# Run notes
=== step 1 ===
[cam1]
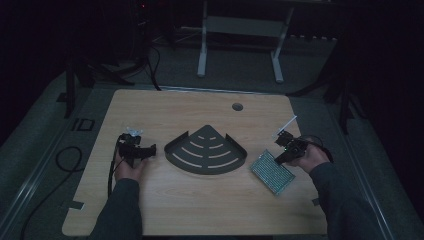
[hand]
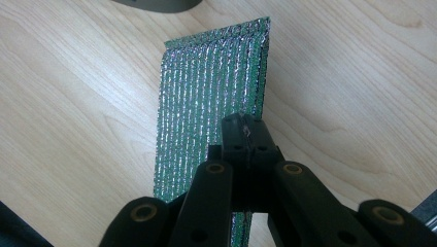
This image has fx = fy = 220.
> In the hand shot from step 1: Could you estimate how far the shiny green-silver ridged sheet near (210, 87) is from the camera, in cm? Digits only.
14.8
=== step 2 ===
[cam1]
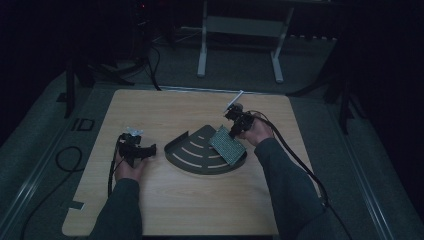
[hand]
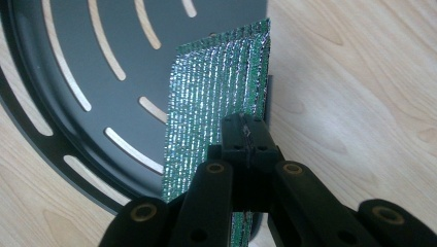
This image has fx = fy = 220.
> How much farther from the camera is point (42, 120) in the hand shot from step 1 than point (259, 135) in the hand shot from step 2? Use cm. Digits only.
10.2
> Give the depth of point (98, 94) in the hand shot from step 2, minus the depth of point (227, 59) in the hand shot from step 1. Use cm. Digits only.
6.0
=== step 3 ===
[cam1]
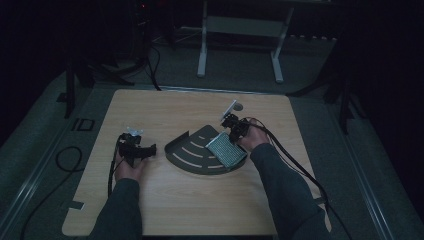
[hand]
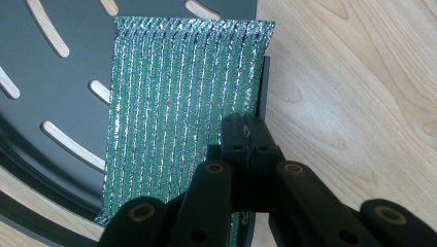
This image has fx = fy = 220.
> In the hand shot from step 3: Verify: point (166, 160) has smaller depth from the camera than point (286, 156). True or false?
true
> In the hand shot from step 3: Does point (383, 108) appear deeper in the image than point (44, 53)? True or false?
true
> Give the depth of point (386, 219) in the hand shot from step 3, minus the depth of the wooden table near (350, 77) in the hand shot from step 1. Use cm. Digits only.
-12.4
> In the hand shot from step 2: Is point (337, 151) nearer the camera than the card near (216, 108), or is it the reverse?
card near (216, 108)
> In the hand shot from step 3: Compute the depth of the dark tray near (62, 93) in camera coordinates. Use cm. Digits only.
14.2
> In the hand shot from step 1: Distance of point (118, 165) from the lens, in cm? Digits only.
19.5
